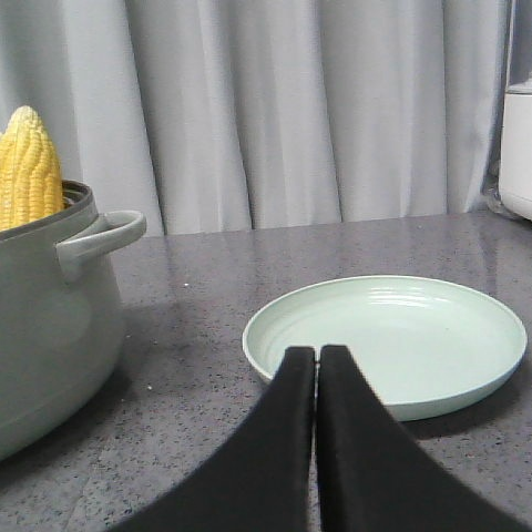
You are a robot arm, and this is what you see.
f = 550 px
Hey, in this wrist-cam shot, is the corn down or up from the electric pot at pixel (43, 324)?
up
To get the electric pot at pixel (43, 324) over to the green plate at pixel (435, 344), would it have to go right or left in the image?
right
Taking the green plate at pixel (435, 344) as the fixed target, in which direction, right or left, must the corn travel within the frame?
right
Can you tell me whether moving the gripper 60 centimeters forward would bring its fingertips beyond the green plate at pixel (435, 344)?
yep
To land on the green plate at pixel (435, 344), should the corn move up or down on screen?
down
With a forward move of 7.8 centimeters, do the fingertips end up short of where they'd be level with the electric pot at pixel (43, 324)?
yep
